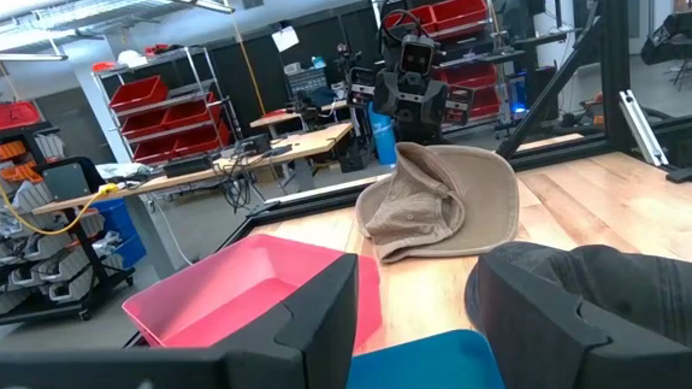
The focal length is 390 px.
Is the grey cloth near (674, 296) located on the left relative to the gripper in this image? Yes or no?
No
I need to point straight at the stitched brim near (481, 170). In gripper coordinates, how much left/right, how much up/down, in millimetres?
Right by 121 millimetres, down by 81 millimetres
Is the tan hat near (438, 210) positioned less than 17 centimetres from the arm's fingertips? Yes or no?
No
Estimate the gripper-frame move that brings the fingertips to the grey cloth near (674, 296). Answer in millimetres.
Right by 202 millimetres, down by 104 millimetres, forward by 148 millimetres
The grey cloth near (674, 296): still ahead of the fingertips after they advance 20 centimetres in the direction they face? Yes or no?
No
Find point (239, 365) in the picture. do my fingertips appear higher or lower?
Higher
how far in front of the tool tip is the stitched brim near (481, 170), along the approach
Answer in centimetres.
42.2 centimetres
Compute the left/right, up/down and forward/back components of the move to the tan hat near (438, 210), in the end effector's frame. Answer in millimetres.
Right by 62 millimetres, down by 133 millimetres, forward by 407 millimetres
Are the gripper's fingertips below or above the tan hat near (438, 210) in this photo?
Below
